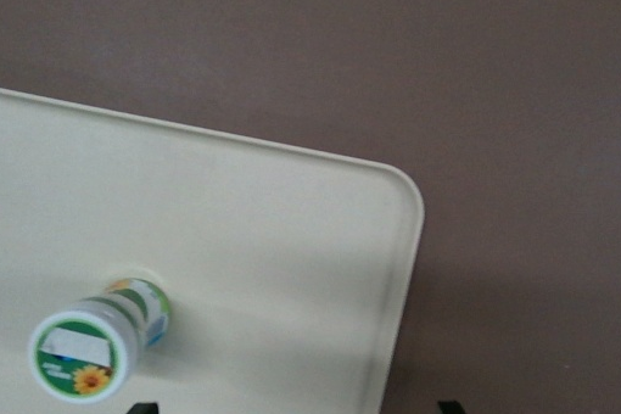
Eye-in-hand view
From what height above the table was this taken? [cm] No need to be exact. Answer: 33 centimeters.
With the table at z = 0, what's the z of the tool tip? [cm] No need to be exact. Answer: 19 centimeters.
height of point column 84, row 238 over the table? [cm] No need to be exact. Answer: 0 centimeters.
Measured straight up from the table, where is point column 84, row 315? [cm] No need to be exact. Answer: 9 centimeters.
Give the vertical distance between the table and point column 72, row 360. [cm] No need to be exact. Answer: 9 centimeters.
